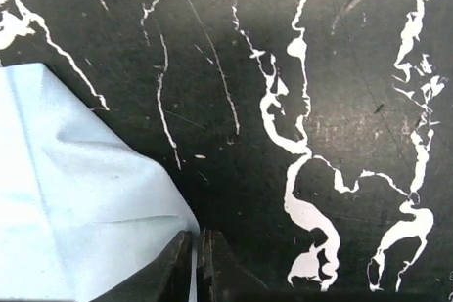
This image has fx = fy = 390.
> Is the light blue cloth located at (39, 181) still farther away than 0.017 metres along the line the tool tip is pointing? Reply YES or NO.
YES
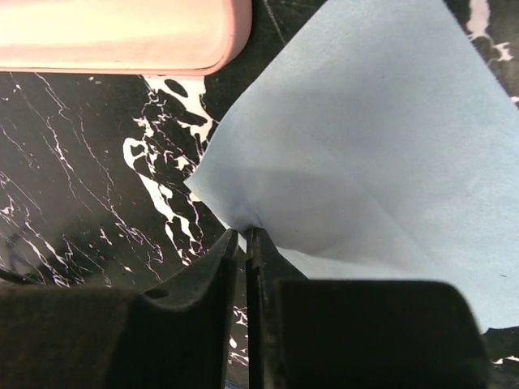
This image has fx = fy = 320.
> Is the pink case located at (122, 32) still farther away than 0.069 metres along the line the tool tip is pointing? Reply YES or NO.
NO
